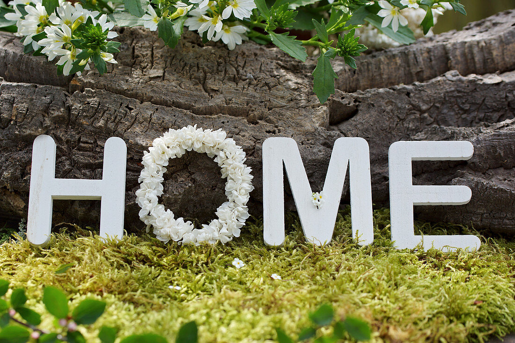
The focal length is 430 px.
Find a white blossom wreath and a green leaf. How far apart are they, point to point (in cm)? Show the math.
White blossom wreath: pixel (228, 170), depth ~ 34.8 cm
Green leaf: pixel (389, 32), depth ~ 40.3 cm
Offset across the image ~ 19.5 cm
Depth offset = 40.3 - 34.8 = 5.5 cm
Distance = sqrt(offset across the image**2 + depth offset**2) = sqrt(19.5**2 + 5.5**2) = 20.3 cm
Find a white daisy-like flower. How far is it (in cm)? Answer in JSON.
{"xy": [231, 35], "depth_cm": 37.5}
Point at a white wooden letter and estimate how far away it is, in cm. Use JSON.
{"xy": [75, 190], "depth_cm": 33.4}
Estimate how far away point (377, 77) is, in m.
0.414
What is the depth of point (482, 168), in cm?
37.4
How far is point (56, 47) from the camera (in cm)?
33.3
